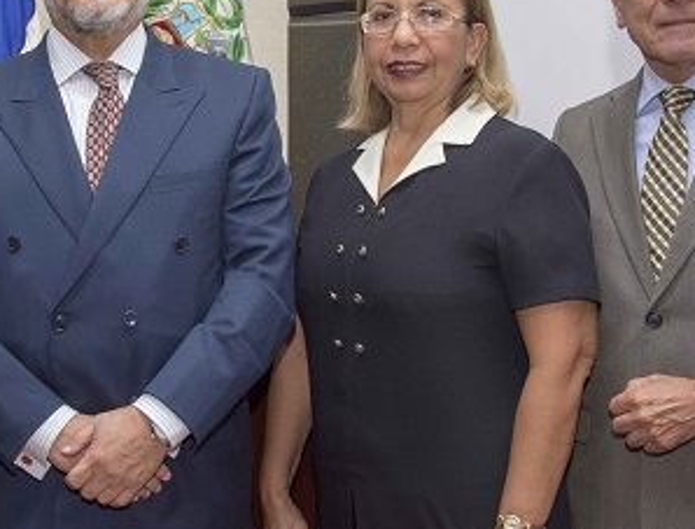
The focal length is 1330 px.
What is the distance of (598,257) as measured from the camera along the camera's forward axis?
1.74 meters

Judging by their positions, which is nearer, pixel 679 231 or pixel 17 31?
pixel 679 231

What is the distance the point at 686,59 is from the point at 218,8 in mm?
1647

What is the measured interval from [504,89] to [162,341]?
557 millimetres

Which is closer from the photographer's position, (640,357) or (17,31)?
(640,357)

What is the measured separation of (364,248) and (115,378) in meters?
0.35

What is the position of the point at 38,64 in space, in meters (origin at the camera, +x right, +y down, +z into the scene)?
(-0.41, -0.27, 1.76)

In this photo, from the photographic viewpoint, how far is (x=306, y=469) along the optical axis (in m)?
2.02

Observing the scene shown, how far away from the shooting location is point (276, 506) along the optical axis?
185cm

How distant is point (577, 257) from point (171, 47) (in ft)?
2.05

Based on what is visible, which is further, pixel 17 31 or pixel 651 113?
pixel 17 31

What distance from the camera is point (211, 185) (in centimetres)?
170

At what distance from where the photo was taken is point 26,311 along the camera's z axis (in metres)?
1.64

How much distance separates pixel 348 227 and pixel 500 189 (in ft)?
0.69

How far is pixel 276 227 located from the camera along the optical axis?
1716 millimetres

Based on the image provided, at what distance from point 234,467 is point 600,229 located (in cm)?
57

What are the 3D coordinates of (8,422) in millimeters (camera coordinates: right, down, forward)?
(-410, 192, 1590)

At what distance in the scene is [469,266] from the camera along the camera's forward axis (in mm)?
1619

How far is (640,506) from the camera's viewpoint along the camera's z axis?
1717 millimetres

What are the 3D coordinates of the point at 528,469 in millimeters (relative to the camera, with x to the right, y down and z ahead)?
(213, 244, 1611)

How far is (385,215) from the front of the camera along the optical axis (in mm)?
1688
